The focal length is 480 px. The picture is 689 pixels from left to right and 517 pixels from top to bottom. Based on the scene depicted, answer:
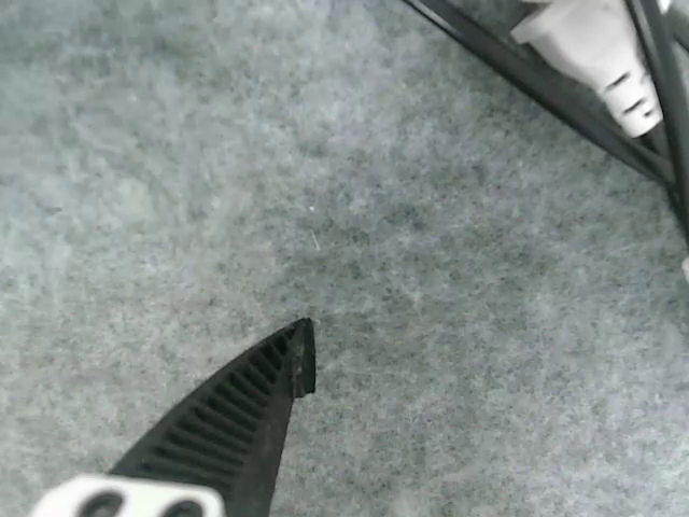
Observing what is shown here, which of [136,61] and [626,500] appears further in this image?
[626,500]

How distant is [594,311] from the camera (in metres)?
0.131

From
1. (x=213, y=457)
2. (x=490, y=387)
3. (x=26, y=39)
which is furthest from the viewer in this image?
(x=490, y=387)

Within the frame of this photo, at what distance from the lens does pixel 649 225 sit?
0.128 metres

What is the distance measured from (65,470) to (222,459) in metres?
0.074

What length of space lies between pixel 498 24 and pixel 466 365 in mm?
85

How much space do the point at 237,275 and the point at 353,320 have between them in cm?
3.2

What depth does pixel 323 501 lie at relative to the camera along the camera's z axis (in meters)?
0.136

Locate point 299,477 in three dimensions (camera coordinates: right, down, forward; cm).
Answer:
(-1.5, 6.0, 13.4)

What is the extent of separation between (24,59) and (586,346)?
0.508 ft

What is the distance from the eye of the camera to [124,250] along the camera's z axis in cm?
11.8

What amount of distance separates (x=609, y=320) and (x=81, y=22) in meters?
0.149

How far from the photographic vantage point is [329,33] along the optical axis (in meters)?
0.112

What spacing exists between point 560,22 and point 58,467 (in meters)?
0.163

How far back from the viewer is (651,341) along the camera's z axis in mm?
135

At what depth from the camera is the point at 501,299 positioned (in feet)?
0.420

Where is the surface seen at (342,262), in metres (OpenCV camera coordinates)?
(-0.003, 0.001, 0.123)

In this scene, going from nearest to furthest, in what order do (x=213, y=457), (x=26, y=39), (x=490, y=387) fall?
(x=213, y=457), (x=26, y=39), (x=490, y=387)

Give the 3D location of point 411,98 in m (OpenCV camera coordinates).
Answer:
(0.013, -0.038, 0.116)

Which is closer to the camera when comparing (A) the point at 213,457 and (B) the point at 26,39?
(A) the point at 213,457

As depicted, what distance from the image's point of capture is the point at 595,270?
0.129 metres

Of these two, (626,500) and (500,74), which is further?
(626,500)

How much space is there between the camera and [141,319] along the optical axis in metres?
0.122
